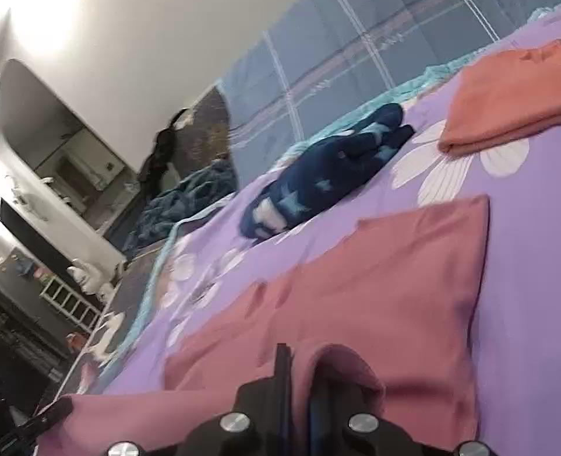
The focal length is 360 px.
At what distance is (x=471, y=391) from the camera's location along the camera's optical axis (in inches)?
6.56

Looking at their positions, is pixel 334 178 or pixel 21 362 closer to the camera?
pixel 334 178

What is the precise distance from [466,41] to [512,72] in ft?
1.56

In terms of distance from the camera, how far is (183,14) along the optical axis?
4.374 ft

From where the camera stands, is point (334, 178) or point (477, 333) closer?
point (477, 333)

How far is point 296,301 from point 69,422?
28.8cm

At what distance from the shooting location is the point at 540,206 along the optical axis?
0.21 meters

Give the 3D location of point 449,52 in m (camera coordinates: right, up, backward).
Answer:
(0.419, 0.456, -0.760)

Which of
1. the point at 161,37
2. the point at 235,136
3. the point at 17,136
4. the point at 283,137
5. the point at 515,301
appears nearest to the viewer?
the point at 515,301

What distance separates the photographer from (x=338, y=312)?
0.32 m

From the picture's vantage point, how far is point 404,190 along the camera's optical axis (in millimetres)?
371

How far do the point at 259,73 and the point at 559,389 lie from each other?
4.065ft

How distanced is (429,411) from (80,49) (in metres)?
2.20

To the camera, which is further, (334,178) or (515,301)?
(334,178)

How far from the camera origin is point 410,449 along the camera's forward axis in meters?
0.06

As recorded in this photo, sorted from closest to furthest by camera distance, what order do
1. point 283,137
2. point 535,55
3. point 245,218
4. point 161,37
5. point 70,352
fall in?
point 535,55 < point 245,218 < point 283,137 < point 161,37 < point 70,352

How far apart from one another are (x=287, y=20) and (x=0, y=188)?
11.483 feet

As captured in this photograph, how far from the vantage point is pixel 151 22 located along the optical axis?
1.40 m

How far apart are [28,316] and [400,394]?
5.06 meters

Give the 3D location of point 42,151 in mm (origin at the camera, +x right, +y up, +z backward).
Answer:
(-2737, 942, -3411)

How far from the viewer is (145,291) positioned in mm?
1018

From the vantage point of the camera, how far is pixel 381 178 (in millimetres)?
437

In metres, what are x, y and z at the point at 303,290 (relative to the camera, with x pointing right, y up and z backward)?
(0.025, -0.068, -0.392)
